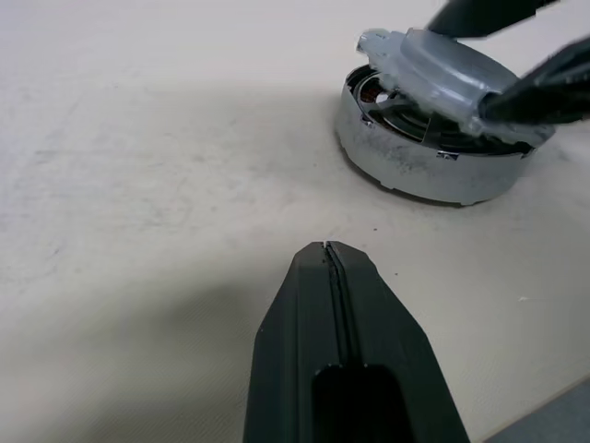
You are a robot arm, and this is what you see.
Judge whether the motor housing near 434,170 lies more than 9.9in away from the camera. Format: JSON

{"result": false}

Judge whether point 463,229 lies more than 3in away from the camera. Format: JSON

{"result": true}

Judge whether the lid near 451,75 lies more than 9in away from the camera. Format: JSON

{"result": false}

Judge whether point 517,130 lies more than 3in away from the camera. Format: JSON

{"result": true}

